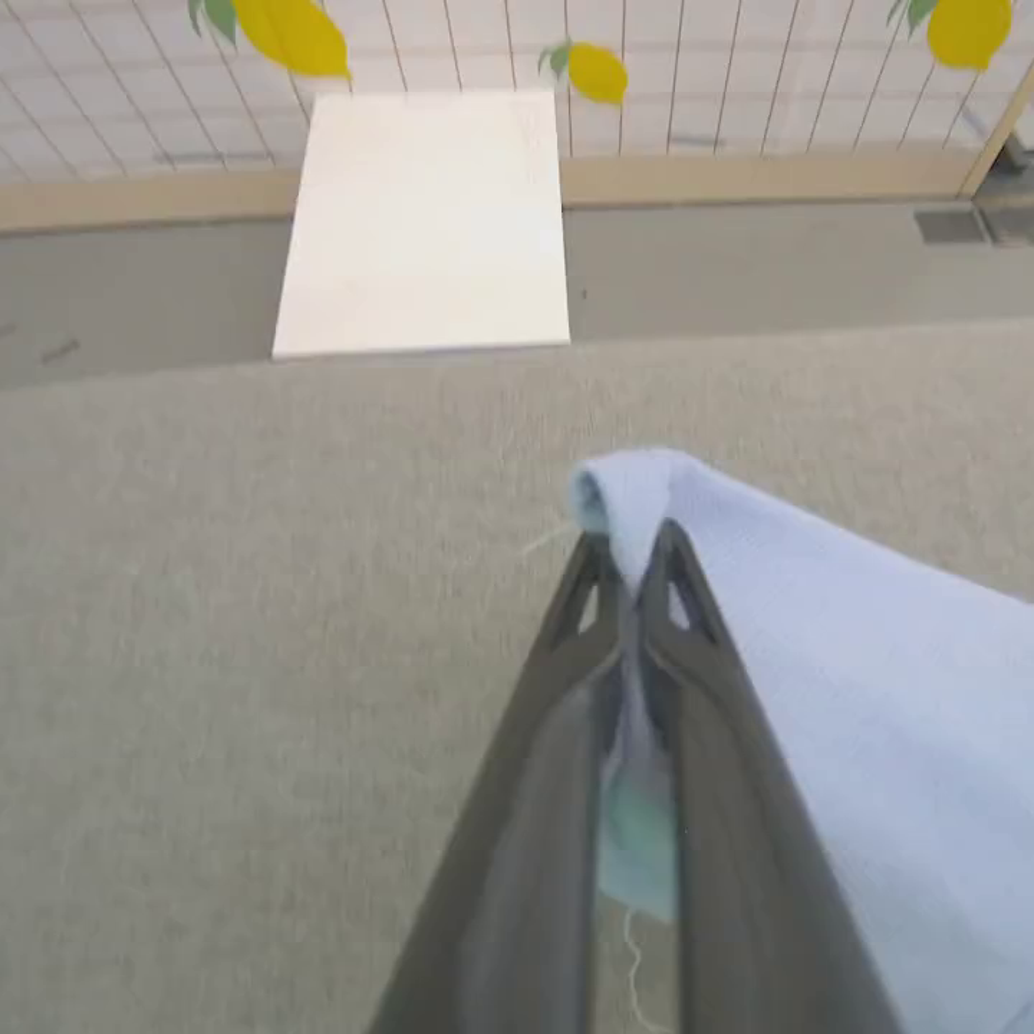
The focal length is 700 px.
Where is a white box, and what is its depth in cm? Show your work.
Location: (425, 217)
Edges: (291, 227), (562, 213)
Size in the image = √((562 - 291)² + (227 - 213)²) = 271 px
Actual size ≈ 22.5 cm
Distance = focal length · actual size / size in the image = 700 · 22.5 / 271 = 58.1 cm
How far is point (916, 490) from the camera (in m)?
0.239
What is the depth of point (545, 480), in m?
0.239
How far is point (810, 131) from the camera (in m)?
0.708
